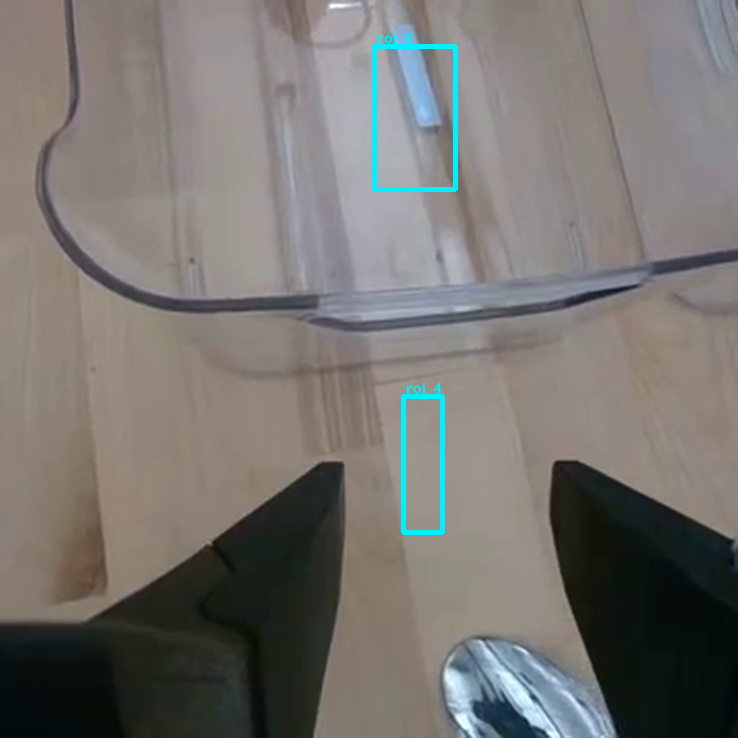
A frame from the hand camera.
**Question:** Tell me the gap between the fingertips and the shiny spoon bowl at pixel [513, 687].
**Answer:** About 13.4 cm.

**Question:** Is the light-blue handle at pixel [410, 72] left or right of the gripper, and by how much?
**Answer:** 0.1 cm to the left.

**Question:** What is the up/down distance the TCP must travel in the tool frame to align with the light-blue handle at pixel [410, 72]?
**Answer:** 7.4 cm up.

